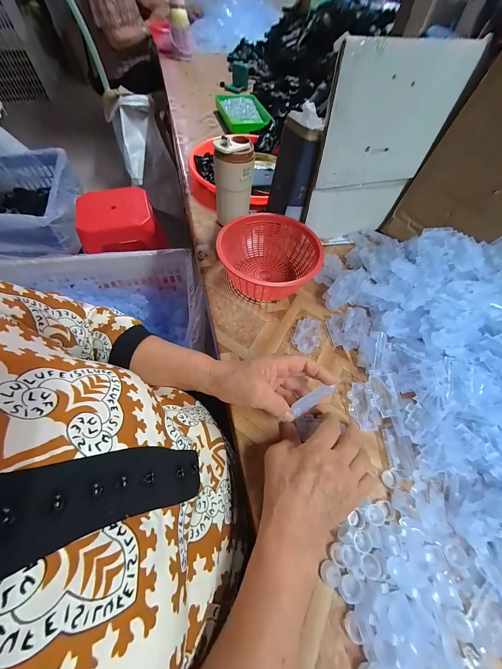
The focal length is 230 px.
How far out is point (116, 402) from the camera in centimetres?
19.6

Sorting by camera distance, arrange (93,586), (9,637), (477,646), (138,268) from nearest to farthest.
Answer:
(9,637)
(93,586)
(477,646)
(138,268)

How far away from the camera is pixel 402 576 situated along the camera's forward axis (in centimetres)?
24.5

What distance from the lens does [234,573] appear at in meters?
0.275

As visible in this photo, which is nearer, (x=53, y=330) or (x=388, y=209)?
(x=53, y=330)

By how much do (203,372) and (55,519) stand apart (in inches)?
7.20

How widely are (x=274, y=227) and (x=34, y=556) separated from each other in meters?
0.500

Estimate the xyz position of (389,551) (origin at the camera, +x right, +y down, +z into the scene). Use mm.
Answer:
(154, 240, 258)

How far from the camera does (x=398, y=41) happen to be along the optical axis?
30.4 cm

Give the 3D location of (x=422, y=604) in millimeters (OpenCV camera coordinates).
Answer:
(173, 273, 236)

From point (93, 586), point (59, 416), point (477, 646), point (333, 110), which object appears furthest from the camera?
point (333, 110)

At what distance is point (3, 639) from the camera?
0.102 metres

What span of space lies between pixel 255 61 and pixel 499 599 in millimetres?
1735

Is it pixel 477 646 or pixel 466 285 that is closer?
pixel 477 646

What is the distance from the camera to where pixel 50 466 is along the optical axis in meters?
0.139

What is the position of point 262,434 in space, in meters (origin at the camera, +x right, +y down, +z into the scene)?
(0.015, 0.138, 0.322)

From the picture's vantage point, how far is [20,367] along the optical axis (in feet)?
0.544

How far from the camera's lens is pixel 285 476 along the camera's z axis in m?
0.248

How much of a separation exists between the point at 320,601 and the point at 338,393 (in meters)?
0.231

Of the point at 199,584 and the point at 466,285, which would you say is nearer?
the point at 199,584

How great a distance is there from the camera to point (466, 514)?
0.275 metres

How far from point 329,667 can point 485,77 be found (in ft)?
2.490

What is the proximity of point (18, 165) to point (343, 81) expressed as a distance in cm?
173.6
